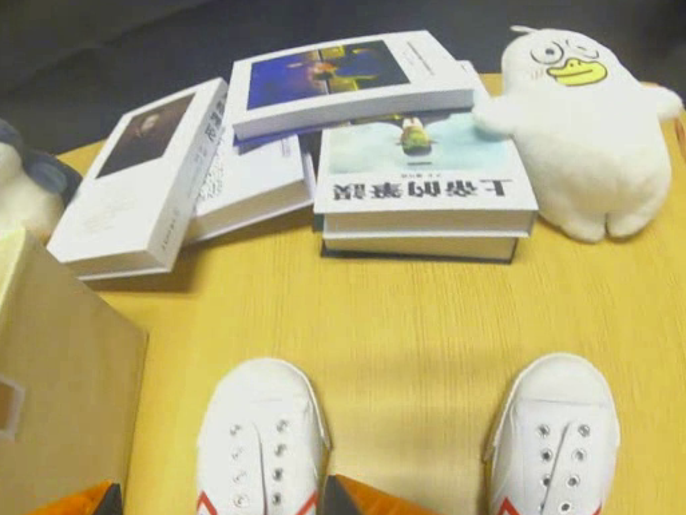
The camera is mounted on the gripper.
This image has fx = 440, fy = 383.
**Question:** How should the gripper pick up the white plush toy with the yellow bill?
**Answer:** Gently squeeze its soft body.

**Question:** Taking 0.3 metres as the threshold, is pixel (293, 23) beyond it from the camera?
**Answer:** Yes

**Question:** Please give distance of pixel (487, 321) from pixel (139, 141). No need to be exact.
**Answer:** Roughly 0.42 metres

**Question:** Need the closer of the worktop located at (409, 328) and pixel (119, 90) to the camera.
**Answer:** The worktop located at (409, 328)

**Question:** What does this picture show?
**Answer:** It shows books, white sneakers, soft toys and a tan box on a wooden surface, seen from above a gripper with orange tips.

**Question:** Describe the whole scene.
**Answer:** A light wooden surface holds a loose pile of thick books at the back, with a white plush toy with a yellow bill on the right. A pair of white lace-up shoes stands apart at the front, and a tan box is at the left edge with part of another soft toy behind it. Orange gripper tips show along the bottom.

